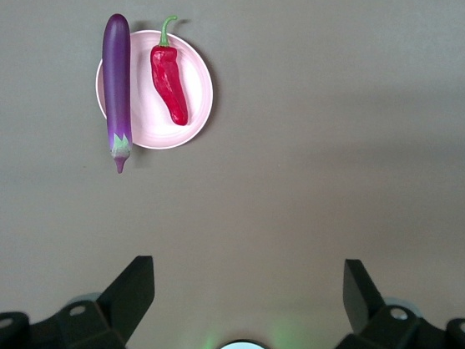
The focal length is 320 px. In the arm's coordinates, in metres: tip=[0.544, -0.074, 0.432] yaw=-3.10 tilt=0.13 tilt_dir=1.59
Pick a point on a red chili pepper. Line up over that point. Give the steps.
Red chili pepper: pixel (165, 73)
Spot straight below the gripper: (264, 137)
Error right in the image ≈ -0.156 m
Error up in the image ≈ 0.116 m
Image right, in the arm's axes = (cos(yaw), sin(yaw)) = (cos(-3.10), sin(-3.10)) = (-0.999, -0.042)
Image up, in the arm's axes = (-sin(yaw), cos(yaw)) = (0.042, -0.999)
Move = error right · image right + error up · image up = -0.156 · (-0.999, -0.042) + 0.116 · (0.042, -0.999) = (0.161, -0.109) m
Goal = tip + move = (0.544, -0.074) + (0.161, -0.109) = (0.705, -0.183) m
Distance to move = √(0.161² + (-0.109)²) = 0.194 m
Lined up before the move (within 0.02 m)? 0.194 ≥ 0.02, so no
